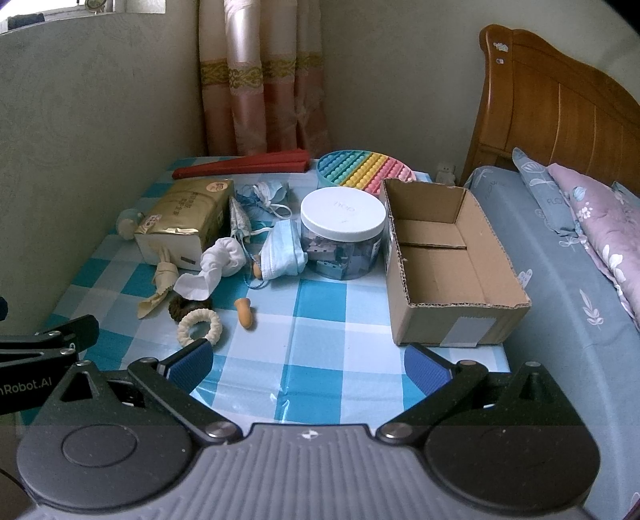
If a portrait-mode effect kept the foreground crisp and blurred the background, which of the rainbow pop-it disc or the earplug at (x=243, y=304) would end up blurrier?
Answer: the rainbow pop-it disc
If you rotated this photo by 180 degrees, would the earplug be the higher of the two, compared with the rainbow pop-it disc?
Answer: yes
If the screen darkens row by row starting at the top, which of the rainbow pop-it disc or the earplug goes dark first?
Answer: the rainbow pop-it disc
Numbering them 1 and 2 from the right in this photo, which gets number 1, the earplug or the rainbow pop-it disc?
Answer: the rainbow pop-it disc
If the earplug slides right in the image, does the sideways gap between it and the rainbow pop-it disc get smaller?
Answer: yes
Is the cardboard box at (x=454, y=291) neither right of the centre nor in the exact middle of the photo?
Answer: no
